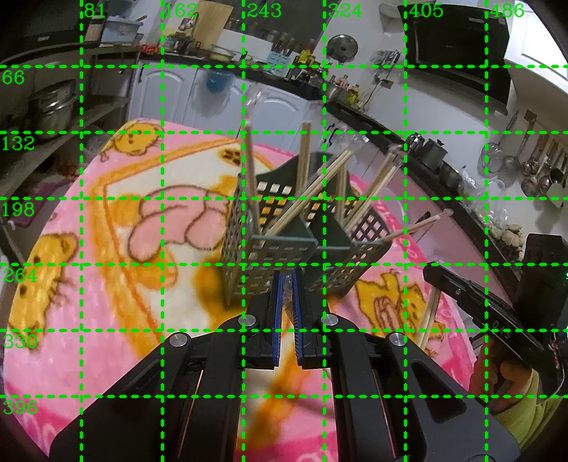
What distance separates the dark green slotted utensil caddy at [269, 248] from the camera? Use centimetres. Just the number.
18.0

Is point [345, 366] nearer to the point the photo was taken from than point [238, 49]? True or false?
True.

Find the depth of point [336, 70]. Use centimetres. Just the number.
163.7

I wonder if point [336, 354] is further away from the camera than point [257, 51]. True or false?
False.

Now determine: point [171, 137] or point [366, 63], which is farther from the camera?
point [366, 63]

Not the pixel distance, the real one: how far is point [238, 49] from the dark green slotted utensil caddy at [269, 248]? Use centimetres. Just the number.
195.1

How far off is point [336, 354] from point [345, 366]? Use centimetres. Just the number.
0.9

